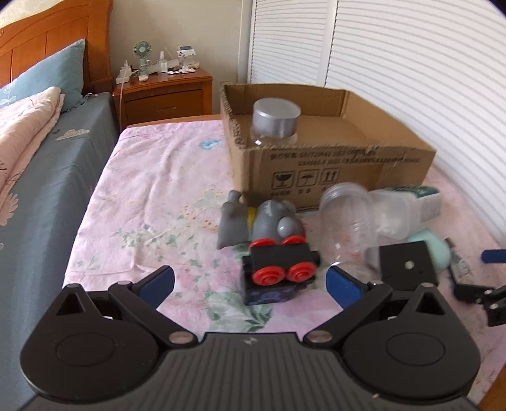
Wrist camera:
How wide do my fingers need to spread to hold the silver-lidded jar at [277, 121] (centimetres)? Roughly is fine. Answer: 4 centimetres
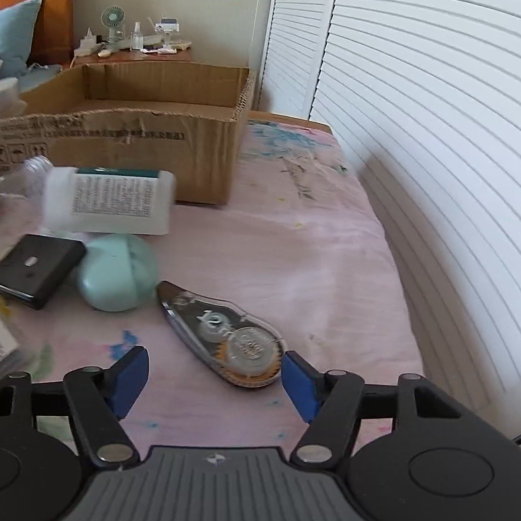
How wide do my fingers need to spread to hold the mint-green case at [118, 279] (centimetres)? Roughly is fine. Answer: 5 centimetres
